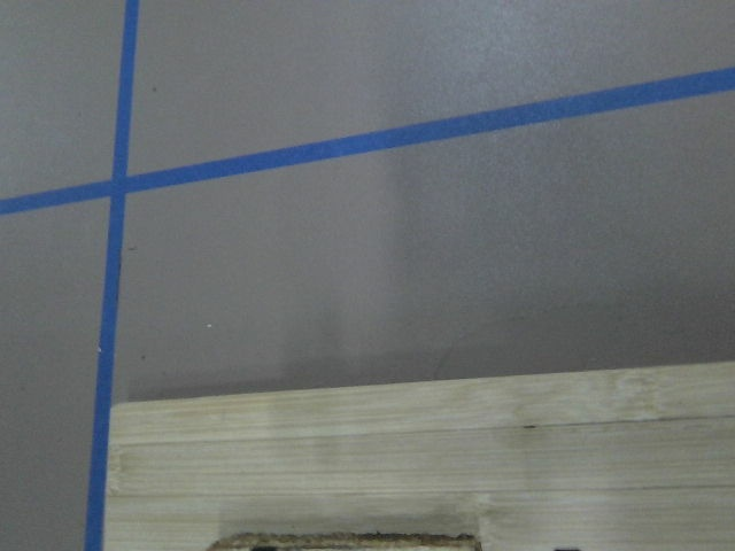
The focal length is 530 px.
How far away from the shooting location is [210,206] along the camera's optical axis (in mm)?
287

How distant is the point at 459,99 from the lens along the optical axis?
258 millimetres

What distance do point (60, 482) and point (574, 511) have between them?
0.25m

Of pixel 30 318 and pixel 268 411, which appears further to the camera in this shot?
pixel 30 318

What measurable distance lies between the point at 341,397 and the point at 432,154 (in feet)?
0.40

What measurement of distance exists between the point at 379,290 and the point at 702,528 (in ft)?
0.50

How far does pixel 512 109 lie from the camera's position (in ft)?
0.82

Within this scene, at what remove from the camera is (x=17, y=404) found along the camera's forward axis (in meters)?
0.30

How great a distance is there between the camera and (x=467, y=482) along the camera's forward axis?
205 mm

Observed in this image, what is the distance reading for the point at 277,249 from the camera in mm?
270

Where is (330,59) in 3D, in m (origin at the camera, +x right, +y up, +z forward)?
(-0.021, 0.115, 0.285)

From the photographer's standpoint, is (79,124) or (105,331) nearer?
(105,331)

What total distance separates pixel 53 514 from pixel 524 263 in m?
0.27

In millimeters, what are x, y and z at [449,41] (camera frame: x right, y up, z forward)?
(40, 116, 266)

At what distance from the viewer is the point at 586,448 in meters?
0.20

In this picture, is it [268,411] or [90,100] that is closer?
[268,411]

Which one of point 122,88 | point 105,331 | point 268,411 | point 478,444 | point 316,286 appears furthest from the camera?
point 122,88

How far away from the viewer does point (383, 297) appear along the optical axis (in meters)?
0.25

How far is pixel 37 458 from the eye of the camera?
28.6cm

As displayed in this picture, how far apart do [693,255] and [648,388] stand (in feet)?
0.20

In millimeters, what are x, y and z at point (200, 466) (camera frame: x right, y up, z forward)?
(-76, -87, 238)

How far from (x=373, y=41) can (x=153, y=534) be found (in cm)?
26.2

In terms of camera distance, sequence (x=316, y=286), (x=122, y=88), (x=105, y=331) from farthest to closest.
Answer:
(x=122, y=88), (x=105, y=331), (x=316, y=286)
